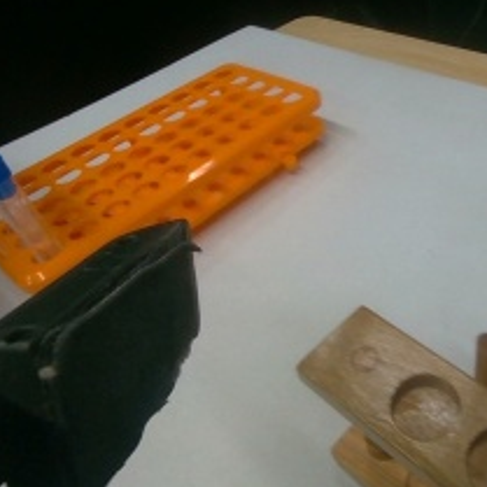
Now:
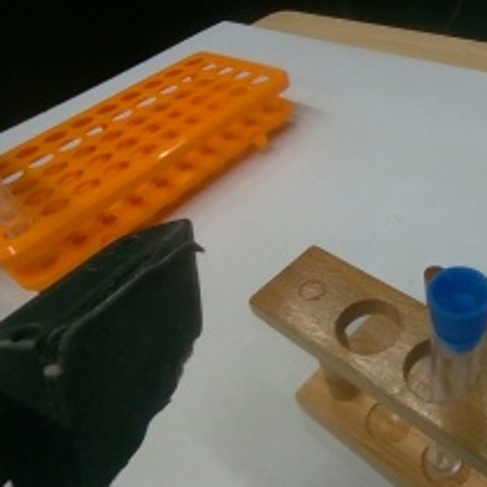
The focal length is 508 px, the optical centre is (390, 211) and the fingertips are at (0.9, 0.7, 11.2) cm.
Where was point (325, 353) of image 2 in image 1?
[382, 436]
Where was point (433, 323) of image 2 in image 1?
out of view
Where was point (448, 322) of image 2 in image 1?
out of view
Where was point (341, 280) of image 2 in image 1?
[395, 350]
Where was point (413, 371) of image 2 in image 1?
[473, 460]
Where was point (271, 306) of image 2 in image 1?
[321, 376]
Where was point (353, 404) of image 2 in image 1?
[390, 464]
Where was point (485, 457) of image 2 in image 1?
out of view
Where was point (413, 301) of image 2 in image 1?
[469, 379]
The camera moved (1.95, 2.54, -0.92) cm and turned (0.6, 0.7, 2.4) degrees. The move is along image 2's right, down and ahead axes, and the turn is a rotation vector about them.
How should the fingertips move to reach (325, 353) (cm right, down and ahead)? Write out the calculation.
Match in image 1: (382, 436)
Lens distortion: small
Without the rotation = (382, 436) rotated by (-0.6, -0.7, -2.4) degrees = (385, 443)
Disparity in y = 443 - 353 = 90 px
Pixels from centre = 443 - 211 = 232 px
Depth = (focal length * move down - pixels from centre * move ahead) / disparity = (508 * 2.54 - 232 * (-0.92)) / 90 = (1290.32 - (-213.44)) / 90 = 1503.76 / 90 = 16.7 cm
Right of the camera = (x - centre x) * depth / focal length = (325 - 390) * 16.7 / 508 = -2.1 cm
Down from the camera = (y - centre y) * depth / focal length = (353 - 211) * 16.7 / 508 = 4.7 cm
From the fingertips = (right, down, depth) - fingertips = (-2.1, 4.7, 16.7) - (0.9, 0.7, 11.2) = (-3.0, 4.0, 5.5) cm
Would the fingertips close on that exact spot? no
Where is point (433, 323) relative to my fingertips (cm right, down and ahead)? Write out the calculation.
Match in image 1: out of view, so can't triangulate
Estimated depth ≈ 13.0 cm
Right of the camera = (x - centre x) * depth / focal length = (433 - 390) * 13.0 / 508 = 1.1 cm
Down from the camera = (y - centre y) * depth / focal length = (323 - 211) * 13.0 / 508 = 2.9 cm
From the fingertips = (right, down, depth) - fingertips = (1.1, 2.9, 13.0) - (0.9, 0.7, 11.2) = (0.2, 2.2, 1.8) cm
Would the fingertips close on that exact spot? no
